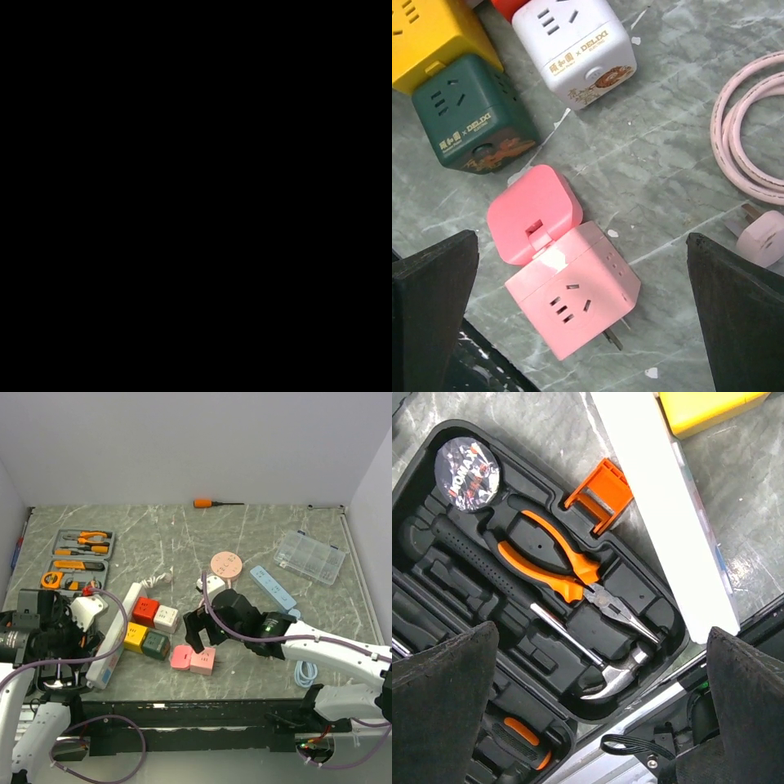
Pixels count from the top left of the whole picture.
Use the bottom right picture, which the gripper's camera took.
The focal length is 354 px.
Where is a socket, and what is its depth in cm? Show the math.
Position in the image: (671, 531)
Endpoints: (643, 521), (693, 500)
Span in pixels = √((693 - 643)² + (521 - 500)²) = 54 px
Physical span ≈ 3.0 cm
Distance = focal length · physical span / span in pixels = 354 · 3.0 / 54 = 19.7 cm
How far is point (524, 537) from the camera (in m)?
0.281
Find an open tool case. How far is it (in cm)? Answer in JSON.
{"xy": [476, 595], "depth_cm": 29.7}
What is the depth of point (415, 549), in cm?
31.3
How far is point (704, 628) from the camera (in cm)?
21.9
